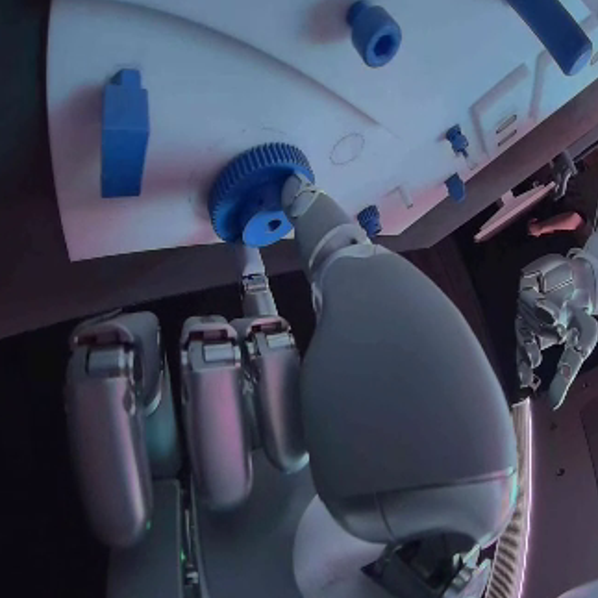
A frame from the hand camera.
For this image, is the camera closer to the point at <534, 199> or not, when compared with the point at <274, 63>? Yes or no?
no
Estimate the distance between the camera and the point at <487, 174>. Report lengths in centimeters.
about 29.6 cm
Where in the image do you see a blue block, and how far from the camera (in centimeters)?
<124, 134>, 4.7 cm
Tell which is farther away: the round peg at <373, 30> or the point at <398, 210>.
the point at <398, 210>
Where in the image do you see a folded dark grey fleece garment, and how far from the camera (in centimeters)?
folded dark grey fleece garment not found
Locate a gear with one point.
<260, 197>
